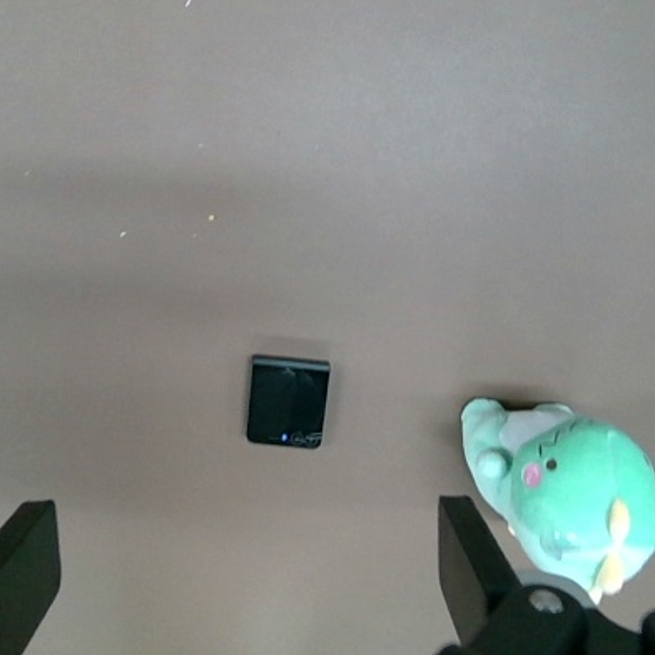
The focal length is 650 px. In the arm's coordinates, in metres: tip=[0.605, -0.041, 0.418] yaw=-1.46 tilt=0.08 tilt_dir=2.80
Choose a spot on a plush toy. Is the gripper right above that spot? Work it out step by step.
Plush toy: at (575, 490)
Going straight down, the gripper lands at: (291, 252)
Error right in the image ≈ 0.197 m
Error up in the image ≈ -0.141 m
Image right, in the arm's axes = (cos(yaw), sin(yaw)) = (cos(-1.46), sin(-1.46)) = (0.111, -0.994)
Image up, in the arm's axes = (-sin(yaw), cos(yaw)) = (0.994, 0.111)
Move = error right × image right + error up × image up = 0.197 × (0.111, -0.994) + (-0.141) × (0.994, 0.111) = (-0.118, -0.211) m
Target = tip + move = (0.605, -0.041) + (-0.118, -0.211) = (0.487, -0.252) m
Length of the move = √((-0.118)² + (-0.211)²) = 0.242 m
Lined up (within 0.02 m)? 0.242 ≥ 0.02, so no
